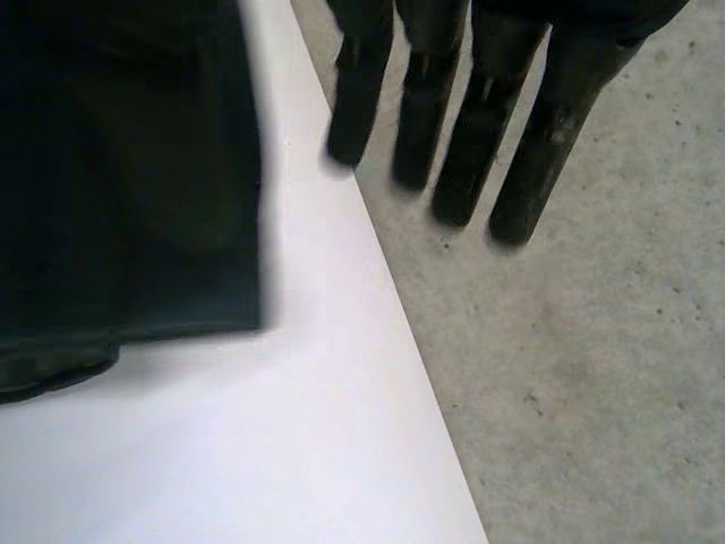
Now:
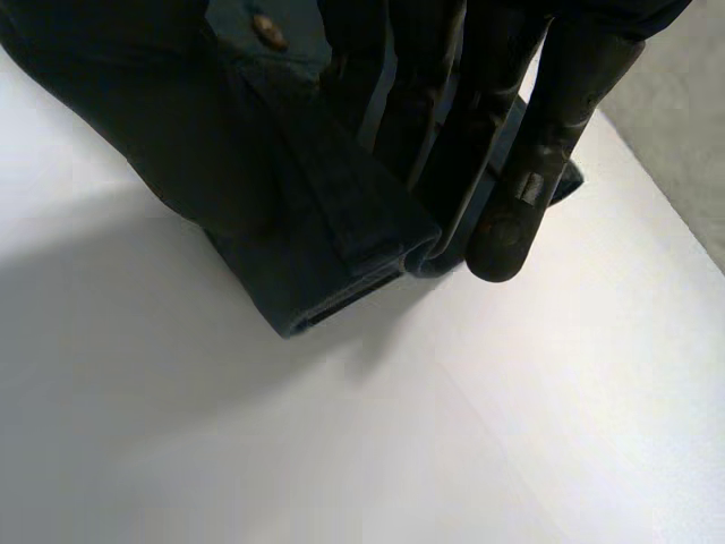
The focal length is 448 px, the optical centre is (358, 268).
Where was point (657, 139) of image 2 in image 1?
[538, 338]
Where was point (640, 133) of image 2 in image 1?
[524, 327]
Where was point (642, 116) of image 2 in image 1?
[529, 311]
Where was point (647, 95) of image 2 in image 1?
[536, 294]
